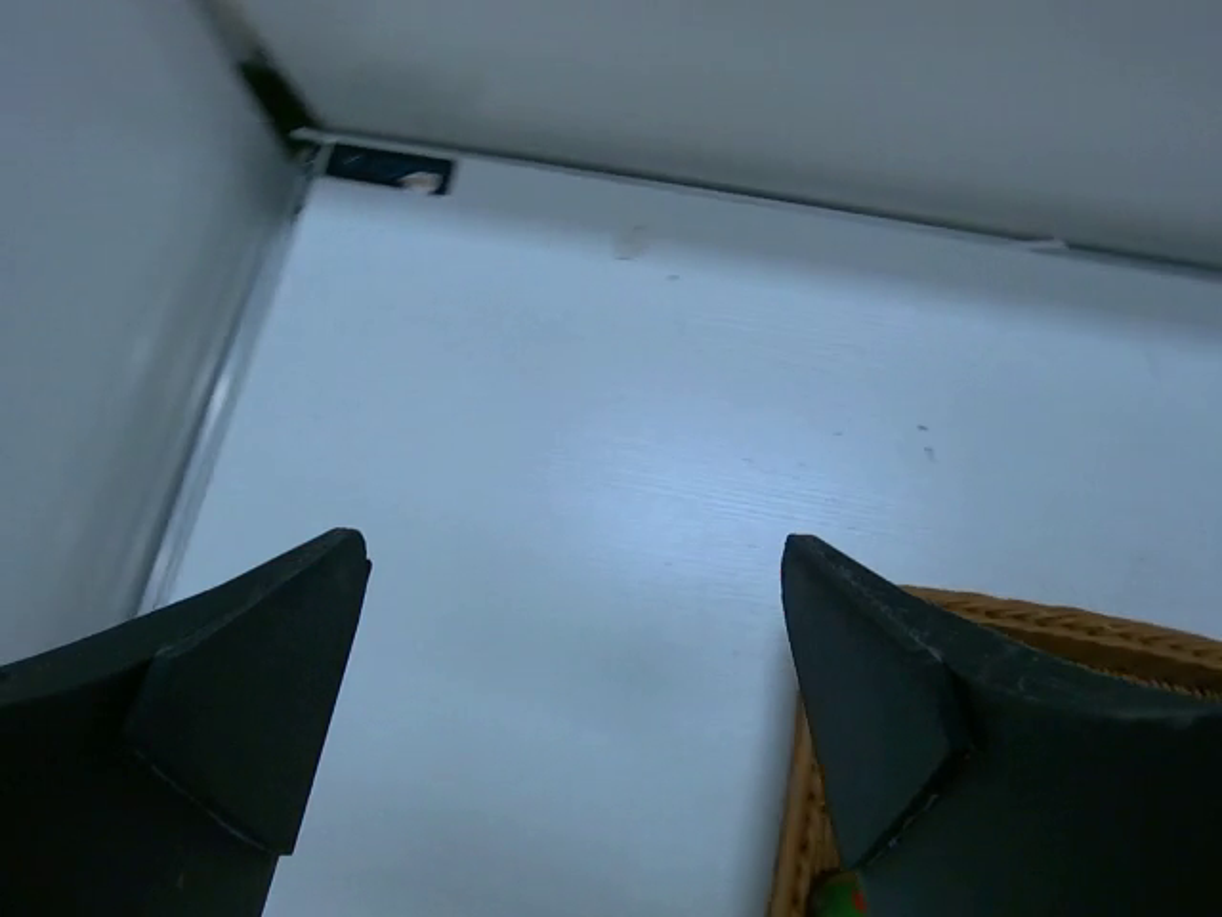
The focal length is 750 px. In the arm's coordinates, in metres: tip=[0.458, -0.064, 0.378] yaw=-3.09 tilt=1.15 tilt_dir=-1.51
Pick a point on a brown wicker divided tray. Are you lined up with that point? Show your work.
Brown wicker divided tray: at (1148, 654)
Going straight down, the gripper lands at: (609, 633)
Offset right in the image ≈ 0.314 m
Offset up in the image ≈ -0.015 m
Image right, in the arm's axes = (cos(yaw), sin(yaw)) = (cos(-3.09), sin(-3.09)) = (-0.999, -0.052)
Image up, in the arm's axes = (-sin(yaw), cos(yaw)) = (0.052, -0.999)
Move = offset right · image right + offset up · image up = 0.314 · (-0.999, -0.052) + (-0.015) · (0.052, -0.999) = (-0.314, -0.001) m
Goal = tip + move = (0.458, -0.064) + (-0.314, -0.001) = (0.144, -0.065) m
Distance to move = √((-0.314)² + (-0.001)²) = 0.314 m
Lined up (within 0.02 m)? 0.314 ≥ 0.02, so no
